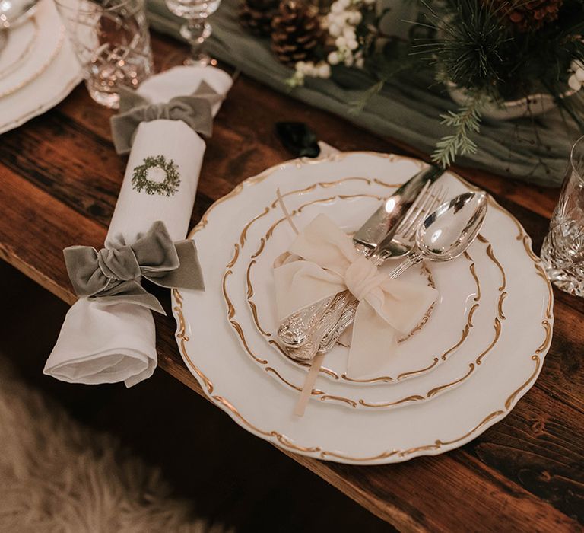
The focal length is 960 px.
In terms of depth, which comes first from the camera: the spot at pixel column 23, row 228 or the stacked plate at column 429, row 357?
I'd say the stacked plate at column 429, row 357.
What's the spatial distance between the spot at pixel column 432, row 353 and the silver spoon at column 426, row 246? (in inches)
My estimate is 3.4in.
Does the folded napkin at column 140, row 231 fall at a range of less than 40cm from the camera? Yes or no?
No
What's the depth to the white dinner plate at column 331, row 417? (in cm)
Depth: 64.5cm.
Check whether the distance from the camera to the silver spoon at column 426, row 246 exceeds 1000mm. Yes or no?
No
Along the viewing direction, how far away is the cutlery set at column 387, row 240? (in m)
Maybe 0.720m.
